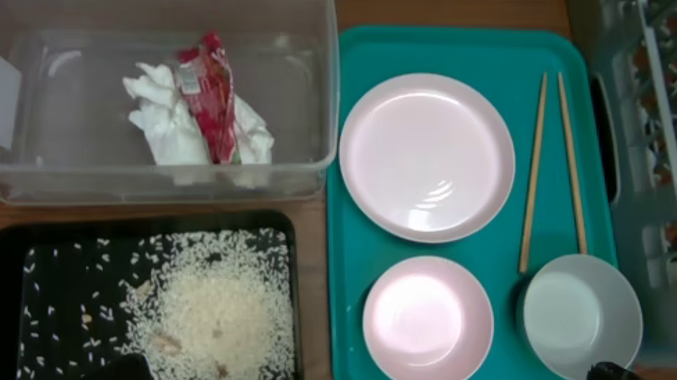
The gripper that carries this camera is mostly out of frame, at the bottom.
the red wrapper seen at 204,71 relative to gripper: Left 16.3 centimeters, up 0.9 centimeters and forward 38.8 centimeters.
hand lateral shift for the black tray seen at 10,253: Left 32.6 centimeters.
gripper tip distance to the bowl seen at 429,308: 36.5 centimeters.
